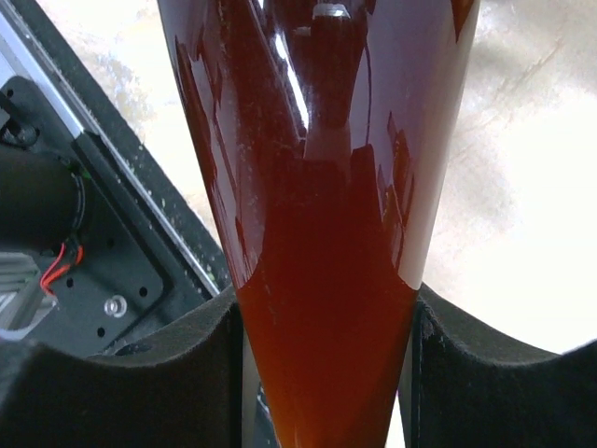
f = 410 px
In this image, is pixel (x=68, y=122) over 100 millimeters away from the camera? yes
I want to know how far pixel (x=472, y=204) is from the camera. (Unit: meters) about 0.208 meters
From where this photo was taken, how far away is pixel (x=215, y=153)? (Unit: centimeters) about 7.8 centimeters
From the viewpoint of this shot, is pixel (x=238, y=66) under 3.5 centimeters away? no
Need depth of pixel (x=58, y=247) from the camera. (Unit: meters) about 0.272 meters
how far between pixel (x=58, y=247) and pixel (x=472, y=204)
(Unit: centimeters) about 25.6 centimeters
